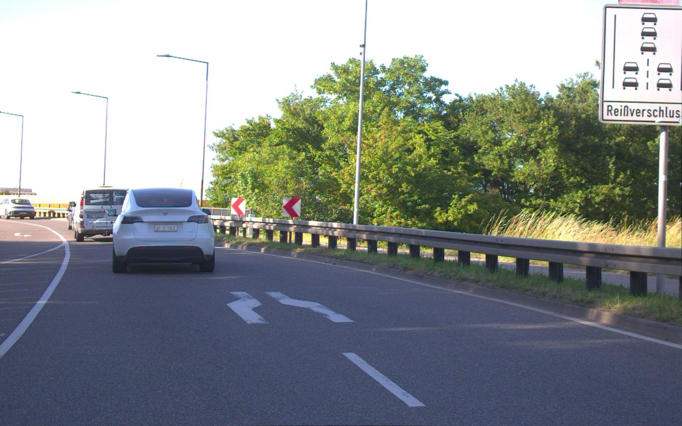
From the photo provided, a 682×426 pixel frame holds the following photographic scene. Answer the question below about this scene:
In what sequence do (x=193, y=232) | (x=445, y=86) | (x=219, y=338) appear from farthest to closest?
(x=445, y=86) > (x=193, y=232) > (x=219, y=338)

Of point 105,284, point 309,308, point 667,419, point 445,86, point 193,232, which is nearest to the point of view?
point 667,419

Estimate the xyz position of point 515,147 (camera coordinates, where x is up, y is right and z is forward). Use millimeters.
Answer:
(2866, 8356, 57457)

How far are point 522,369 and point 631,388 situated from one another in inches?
48.4

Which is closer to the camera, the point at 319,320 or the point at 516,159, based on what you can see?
the point at 319,320

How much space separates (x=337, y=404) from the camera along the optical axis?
29.0 feet

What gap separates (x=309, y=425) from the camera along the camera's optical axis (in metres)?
8.02

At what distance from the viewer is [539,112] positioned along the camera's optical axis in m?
57.9

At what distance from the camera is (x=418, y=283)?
69.1 ft

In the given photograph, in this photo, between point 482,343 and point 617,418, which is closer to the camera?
point 617,418

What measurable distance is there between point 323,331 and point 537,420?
5.67m

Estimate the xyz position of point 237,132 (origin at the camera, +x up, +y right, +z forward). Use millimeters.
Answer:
(3909, -5184, 62513)

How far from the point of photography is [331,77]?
63608mm

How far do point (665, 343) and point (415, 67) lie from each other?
5114cm

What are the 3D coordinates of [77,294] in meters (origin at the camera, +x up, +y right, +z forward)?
(-1.29, -3.96, 18.44)

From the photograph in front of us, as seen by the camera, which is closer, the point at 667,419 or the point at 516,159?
the point at 667,419

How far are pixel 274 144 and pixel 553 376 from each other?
132 feet

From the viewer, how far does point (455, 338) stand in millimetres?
12862

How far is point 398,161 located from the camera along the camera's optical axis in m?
49.7

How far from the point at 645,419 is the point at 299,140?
5036 centimetres

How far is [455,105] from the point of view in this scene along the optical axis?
209 feet

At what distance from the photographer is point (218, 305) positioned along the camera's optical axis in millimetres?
16647

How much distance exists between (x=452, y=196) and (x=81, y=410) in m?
42.0
